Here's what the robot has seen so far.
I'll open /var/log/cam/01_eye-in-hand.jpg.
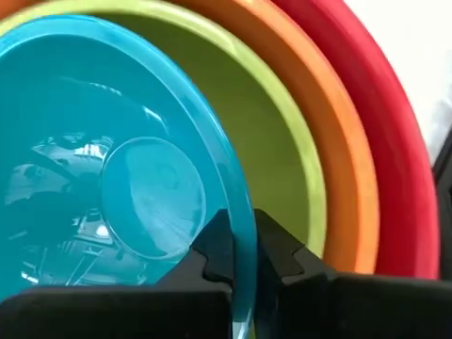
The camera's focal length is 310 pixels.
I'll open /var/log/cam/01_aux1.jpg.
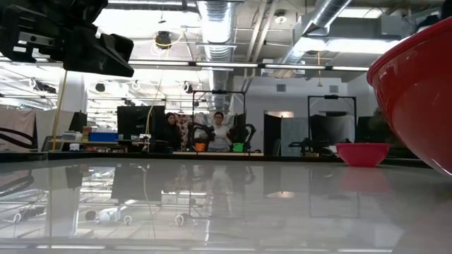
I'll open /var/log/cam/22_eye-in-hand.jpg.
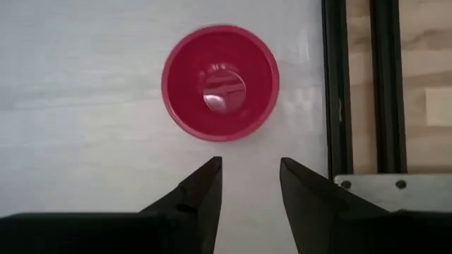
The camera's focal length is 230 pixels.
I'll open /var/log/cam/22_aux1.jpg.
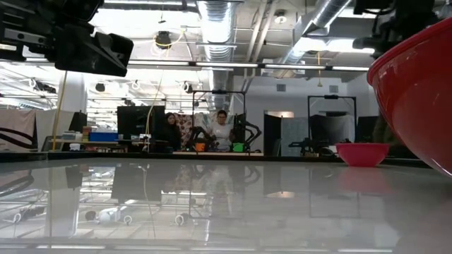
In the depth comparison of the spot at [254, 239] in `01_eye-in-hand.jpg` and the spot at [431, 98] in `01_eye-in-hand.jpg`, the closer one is the spot at [254, 239] in `01_eye-in-hand.jpg`.
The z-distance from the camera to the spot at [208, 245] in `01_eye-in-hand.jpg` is 7.5 centimeters.
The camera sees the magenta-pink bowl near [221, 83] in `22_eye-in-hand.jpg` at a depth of 28.6 centimeters.
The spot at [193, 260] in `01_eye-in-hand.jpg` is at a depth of 6.7 centimeters.
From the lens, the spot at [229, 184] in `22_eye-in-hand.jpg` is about 28.7 centimeters away.
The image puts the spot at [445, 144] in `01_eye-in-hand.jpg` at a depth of 18.7 centimeters.
